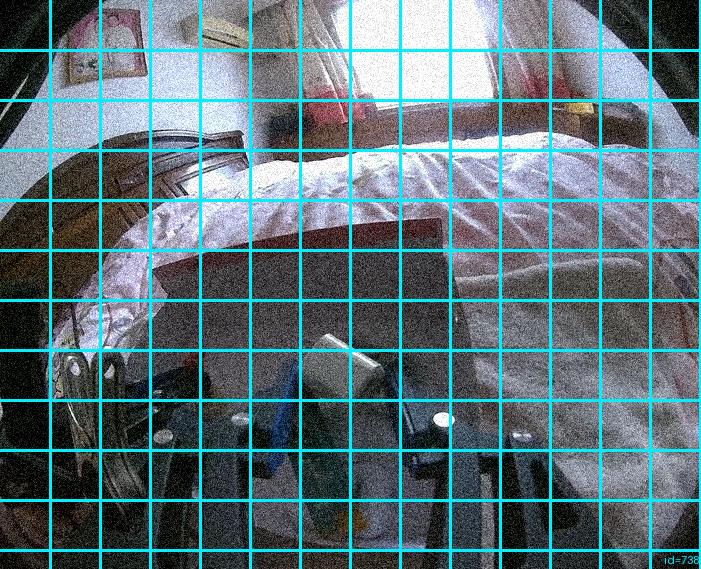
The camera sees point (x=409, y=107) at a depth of 1870 millimetres.
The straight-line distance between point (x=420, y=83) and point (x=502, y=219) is 2662 millimetres.
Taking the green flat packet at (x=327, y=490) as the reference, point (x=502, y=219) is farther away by 149 millimetres.
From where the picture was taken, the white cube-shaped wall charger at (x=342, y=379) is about 102 millimetres away.
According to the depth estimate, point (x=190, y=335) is 278 millimetres from the camera.
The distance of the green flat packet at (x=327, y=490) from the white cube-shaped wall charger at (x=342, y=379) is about 56 millimetres.
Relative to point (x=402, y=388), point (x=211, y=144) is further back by 1309 millimetres.
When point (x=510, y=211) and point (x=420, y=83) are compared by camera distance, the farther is point (x=420, y=83).
